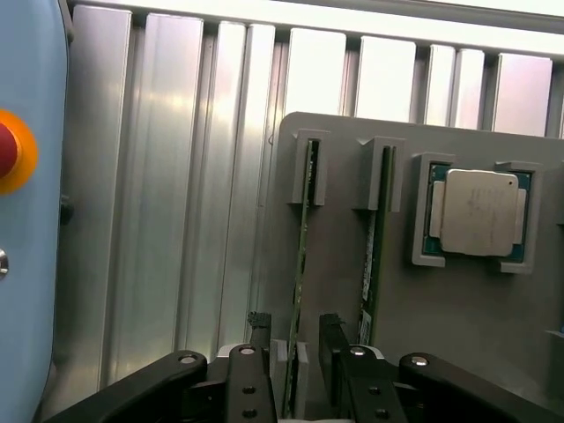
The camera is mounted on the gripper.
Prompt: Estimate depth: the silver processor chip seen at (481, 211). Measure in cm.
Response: 17.5 cm

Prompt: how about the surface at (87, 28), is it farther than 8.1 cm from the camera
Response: Yes

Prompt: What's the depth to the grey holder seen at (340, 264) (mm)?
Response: 187 mm

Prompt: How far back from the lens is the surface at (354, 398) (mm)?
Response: 79 mm

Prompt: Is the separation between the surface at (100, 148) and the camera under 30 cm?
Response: Yes

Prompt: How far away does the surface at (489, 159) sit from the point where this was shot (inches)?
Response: 7.5 in

